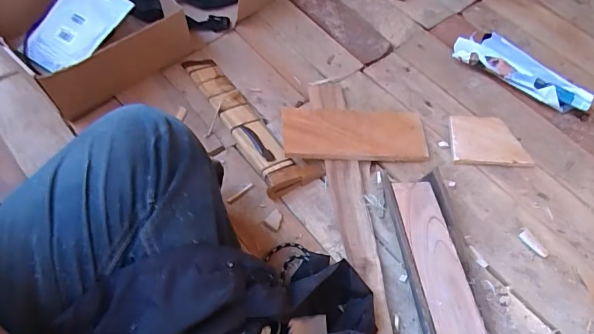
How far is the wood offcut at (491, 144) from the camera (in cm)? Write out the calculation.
Endpoints: (451, 154), (532, 158)
Actual size ≈ 13.8 cm
Apparent size = √((532 - 451)² + (158 - 154)²) = 81 px
Focal length ≈ 410 px
Depth = focal length × actual size / apparent size = 410 × 13.8 / 81 = 69.9 cm
